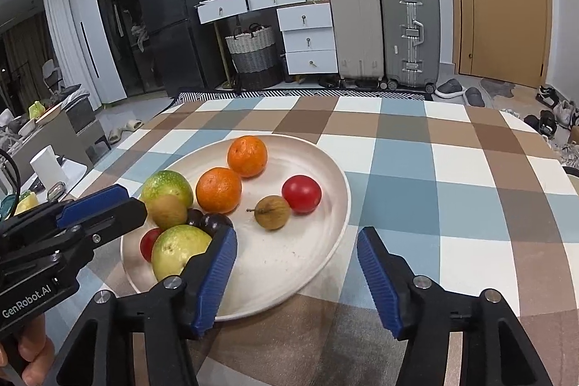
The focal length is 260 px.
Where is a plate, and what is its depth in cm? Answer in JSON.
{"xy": [274, 264], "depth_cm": 17.9}
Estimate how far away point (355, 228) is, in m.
0.198
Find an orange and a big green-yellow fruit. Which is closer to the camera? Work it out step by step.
Orange: pixel (246, 155), depth ≈ 24.6 cm
Big green-yellow fruit: pixel (177, 243), depth ≈ 14.4 cm
Comparison: 14.4 < 24.6
Answer: big green-yellow fruit
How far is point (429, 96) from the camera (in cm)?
158.7
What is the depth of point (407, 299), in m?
0.067
